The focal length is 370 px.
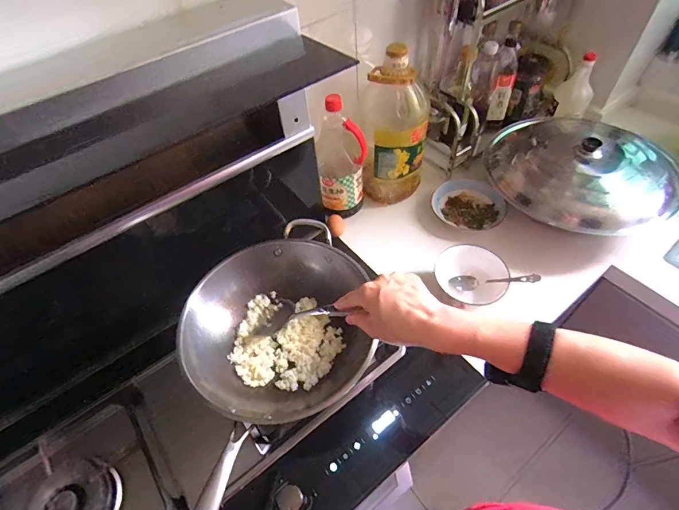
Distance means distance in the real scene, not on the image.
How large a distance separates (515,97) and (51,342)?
50.71 inches

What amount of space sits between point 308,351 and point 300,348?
0.02 metres

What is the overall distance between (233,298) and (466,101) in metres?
0.72

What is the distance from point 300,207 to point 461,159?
0.45m

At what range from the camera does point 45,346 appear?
0.82 metres

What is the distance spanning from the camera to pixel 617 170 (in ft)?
2.62

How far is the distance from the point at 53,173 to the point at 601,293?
1.21m

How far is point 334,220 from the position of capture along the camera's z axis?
89.5 cm

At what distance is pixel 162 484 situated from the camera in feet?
1.94

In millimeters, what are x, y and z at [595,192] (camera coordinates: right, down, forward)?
(537, -130, 784)

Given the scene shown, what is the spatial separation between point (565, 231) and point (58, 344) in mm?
1120

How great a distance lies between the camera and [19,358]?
2.588 feet

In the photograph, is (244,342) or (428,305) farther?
(244,342)

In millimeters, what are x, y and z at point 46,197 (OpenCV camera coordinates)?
(-610, -120, 778)

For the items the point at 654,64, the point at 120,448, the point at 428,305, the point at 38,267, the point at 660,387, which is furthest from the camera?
the point at 654,64

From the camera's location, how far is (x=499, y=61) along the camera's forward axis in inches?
35.82

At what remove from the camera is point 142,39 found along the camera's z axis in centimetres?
67.6

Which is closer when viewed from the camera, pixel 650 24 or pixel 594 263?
pixel 594 263

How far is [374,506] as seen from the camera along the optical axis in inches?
46.04

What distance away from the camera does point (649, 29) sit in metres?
0.93

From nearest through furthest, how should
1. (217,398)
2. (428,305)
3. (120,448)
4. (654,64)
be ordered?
(428,305) → (217,398) → (120,448) → (654,64)

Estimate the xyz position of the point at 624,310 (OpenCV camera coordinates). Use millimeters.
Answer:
(632, 124, 830)
